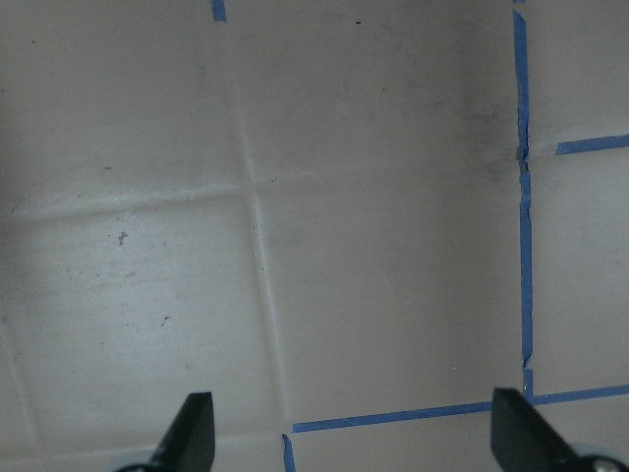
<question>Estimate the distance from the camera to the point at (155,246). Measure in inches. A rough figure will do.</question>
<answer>16</answer>
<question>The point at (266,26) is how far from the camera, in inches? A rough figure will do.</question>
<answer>15</answer>
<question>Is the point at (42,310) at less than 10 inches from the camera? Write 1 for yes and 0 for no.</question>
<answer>0</answer>
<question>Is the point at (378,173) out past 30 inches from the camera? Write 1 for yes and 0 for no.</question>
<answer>0</answer>
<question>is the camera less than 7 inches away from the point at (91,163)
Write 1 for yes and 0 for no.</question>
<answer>0</answer>
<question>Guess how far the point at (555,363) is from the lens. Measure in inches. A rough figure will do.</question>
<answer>17</answer>
